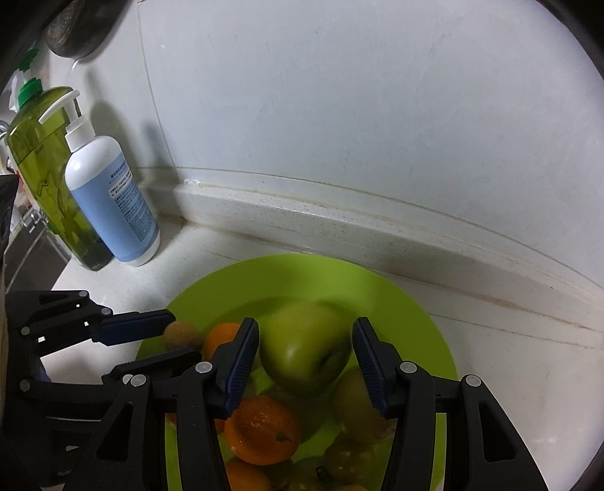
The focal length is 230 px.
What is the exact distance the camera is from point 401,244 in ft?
0.53

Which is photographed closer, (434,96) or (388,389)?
(388,389)

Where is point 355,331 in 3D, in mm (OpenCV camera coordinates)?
(25, 35, 108)

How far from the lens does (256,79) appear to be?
0.371 ft

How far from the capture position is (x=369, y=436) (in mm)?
82

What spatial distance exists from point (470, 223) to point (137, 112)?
1.018 feet

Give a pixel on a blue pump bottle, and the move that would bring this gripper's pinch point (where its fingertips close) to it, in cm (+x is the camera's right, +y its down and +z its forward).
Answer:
[113,204], offset (-15.9, -8.2, 0.9)

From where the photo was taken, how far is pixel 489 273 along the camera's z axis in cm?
14.6

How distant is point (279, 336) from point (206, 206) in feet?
0.52

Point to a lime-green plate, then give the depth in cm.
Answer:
(377, 286), 15.9 cm

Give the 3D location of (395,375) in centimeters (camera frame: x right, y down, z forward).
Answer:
(3.2, 4.2, 7.2)

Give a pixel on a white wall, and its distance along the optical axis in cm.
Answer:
[359, 113], 11.5 cm

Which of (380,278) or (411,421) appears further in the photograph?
(380,278)

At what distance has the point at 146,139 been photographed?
0.17 metres

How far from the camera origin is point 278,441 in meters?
0.09

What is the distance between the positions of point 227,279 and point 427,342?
14.7 centimetres

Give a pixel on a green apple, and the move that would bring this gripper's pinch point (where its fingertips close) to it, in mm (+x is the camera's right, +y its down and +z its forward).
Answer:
[302,344], offset (-2, 1, -31)

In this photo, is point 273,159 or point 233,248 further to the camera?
point 233,248

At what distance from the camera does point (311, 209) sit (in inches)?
6.86

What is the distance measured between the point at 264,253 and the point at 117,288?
16.4 cm

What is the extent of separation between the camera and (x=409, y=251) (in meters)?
0.17

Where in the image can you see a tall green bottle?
(49, 181)
